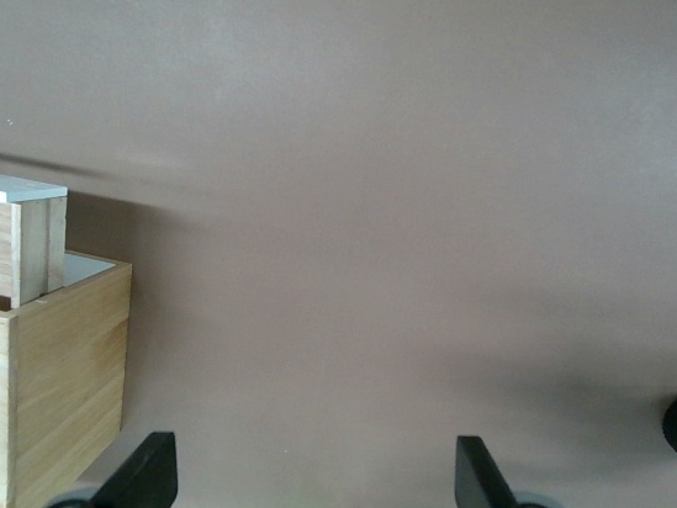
- Tell me the distance from the viewpoint to pixel (560,413). (Unit: millimeters)
- 592 mm.
- How far is pixel (143,138) from where the picture was taken? (Unit: millimeters)
- 572 mm.
- Depth comparison between pixel (249,480) and pixel (77,440): which is farther?
- Pixel (249,480).
- What's the distance to pixel (527,345) from the camera position? (Unit: millimeters)
- 577 mm.
- Camera distance of pixel (284,46)? (Unit: millimeters)
- 531 mm.
- please estimate depth for pixel (501,239)
(Unit: millimeters)
- 551 mm.
